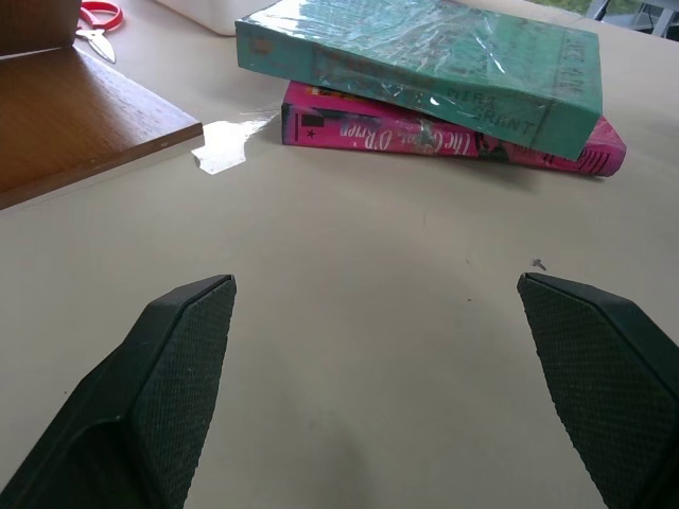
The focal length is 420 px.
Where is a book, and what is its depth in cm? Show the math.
Location: (512, 79)
Opposite edges: (243, 18), (601, 100)
Span in the image = sqrt((601 - 243)**2 + (100 - 18)**2) = 367 px
Actual span ~ 21.4 cm
Distance from the camera = focal length * actual span / span in the image = 420 * 21.4 / 367 = 24.5 cm
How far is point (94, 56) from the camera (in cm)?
31.5
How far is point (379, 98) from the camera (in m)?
0.251
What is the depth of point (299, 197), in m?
0.215
